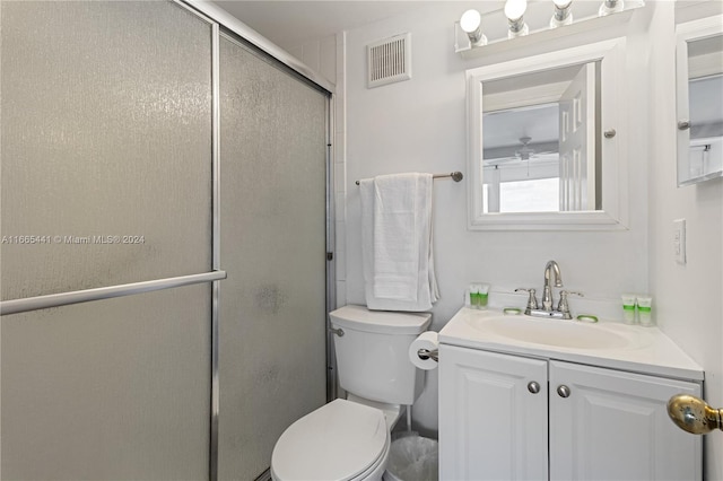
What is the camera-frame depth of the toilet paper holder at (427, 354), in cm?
125.8
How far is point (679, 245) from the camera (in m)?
0.924
